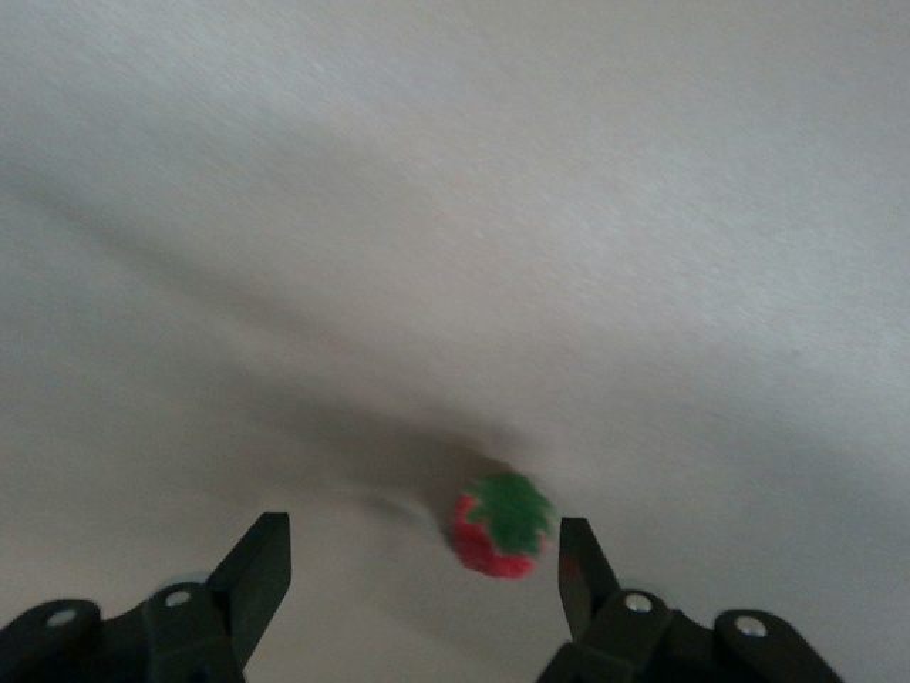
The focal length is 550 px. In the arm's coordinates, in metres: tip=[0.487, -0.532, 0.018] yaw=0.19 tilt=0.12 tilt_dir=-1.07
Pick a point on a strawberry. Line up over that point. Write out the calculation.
Strawberry: at (504, 518)
Spot straight below the gripper: (426, 517)
Error right in the image ≈ 0.023 m
Error up in the image ≈ 0.010 m
Image right, in the arm's axes = (cos(yaw), sin(yaw)) = (cos(0.19), sin(0.19)) = (0.982, 0.189)
Image up, in the arm's axes = (-sin(yaw), cos(yaw)) = (-0.189, 0.982)
Move = error right × image right + error up × image up = 0.023 × (0.982, 0.189) + 0.010 × (-0.189, 0.982) = (0.021, 0.014) m
Goal = tip + move = (0.487, -0.532) + (0.021, 0.014) = (0.508, -0.518) m
Distance to move = √(0.021² + 0.014²) = 0.025 m
Lined up before the move (within 0.02 m)? 0.025 ≥ 0.02, so no
